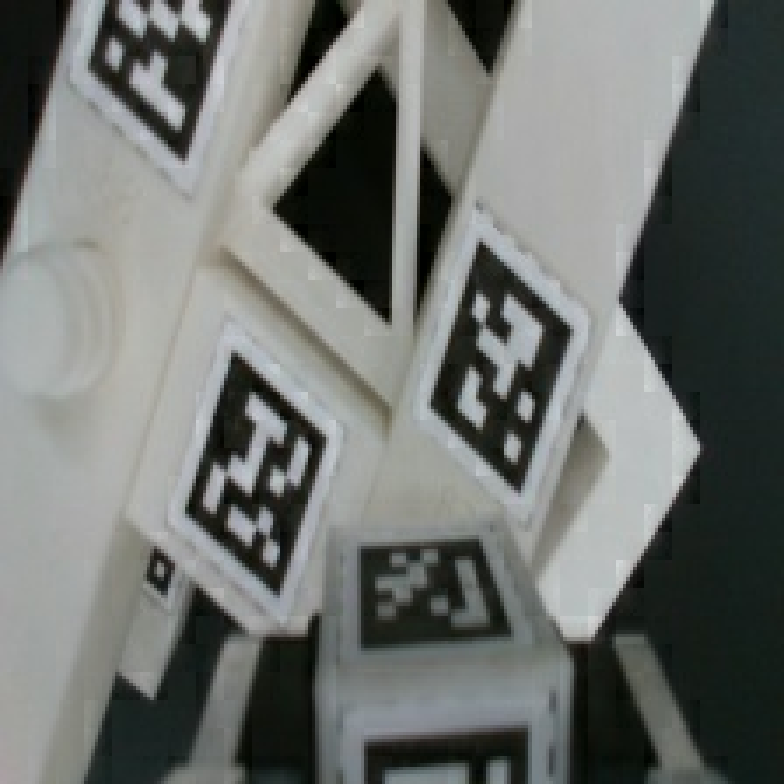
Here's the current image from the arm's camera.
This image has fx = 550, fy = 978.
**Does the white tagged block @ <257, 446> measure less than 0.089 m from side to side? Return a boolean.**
True

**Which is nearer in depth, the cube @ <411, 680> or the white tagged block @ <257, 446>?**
It's the cube.

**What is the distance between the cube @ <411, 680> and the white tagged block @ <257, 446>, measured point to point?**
Roughly 0.05 m.

